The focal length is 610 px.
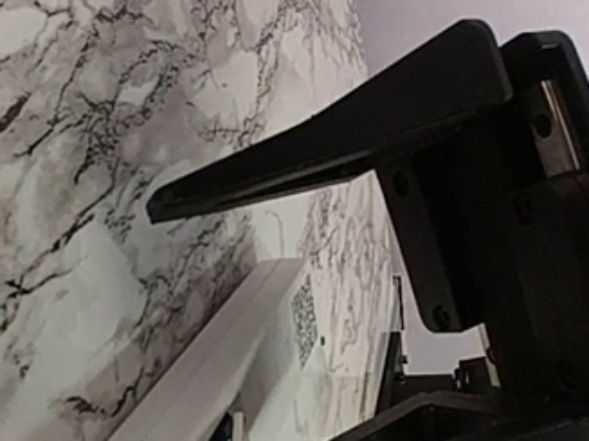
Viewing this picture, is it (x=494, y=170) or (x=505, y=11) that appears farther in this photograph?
(x=505, y=11)

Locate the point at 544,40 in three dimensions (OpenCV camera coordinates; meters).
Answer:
(0.059, -0.043, 0.132)

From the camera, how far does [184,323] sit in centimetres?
16.4

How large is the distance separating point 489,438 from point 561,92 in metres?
0.080

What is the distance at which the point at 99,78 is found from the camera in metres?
0.132

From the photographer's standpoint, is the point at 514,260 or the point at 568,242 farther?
the point at 514,260

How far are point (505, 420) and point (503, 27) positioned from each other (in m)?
0.607

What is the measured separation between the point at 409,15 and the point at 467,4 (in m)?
0.067

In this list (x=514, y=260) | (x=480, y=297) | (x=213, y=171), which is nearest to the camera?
(x=213, y=171)

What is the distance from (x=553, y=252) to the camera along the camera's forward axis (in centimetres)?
12.5

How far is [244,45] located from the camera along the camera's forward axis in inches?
9.40

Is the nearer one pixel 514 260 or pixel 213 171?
pixel 213 171

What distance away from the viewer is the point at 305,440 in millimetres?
280

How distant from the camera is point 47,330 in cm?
10.7

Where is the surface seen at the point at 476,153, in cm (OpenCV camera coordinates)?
(4.6, -1.7, 14.8)

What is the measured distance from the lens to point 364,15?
26.34 inches

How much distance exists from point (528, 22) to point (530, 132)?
57.5 cm

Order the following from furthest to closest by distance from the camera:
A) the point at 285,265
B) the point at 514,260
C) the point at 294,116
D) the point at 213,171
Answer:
1. the point at 294,116
2. the point at 285,265
3. the point at 514,260
4. the point at 213,171

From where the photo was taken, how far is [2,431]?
91mm

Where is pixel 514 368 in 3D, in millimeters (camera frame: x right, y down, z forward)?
(58, 38, 150)

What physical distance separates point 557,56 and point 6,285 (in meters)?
0.128

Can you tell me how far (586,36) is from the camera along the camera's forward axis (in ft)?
2.046

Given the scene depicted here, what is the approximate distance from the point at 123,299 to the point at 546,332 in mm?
98
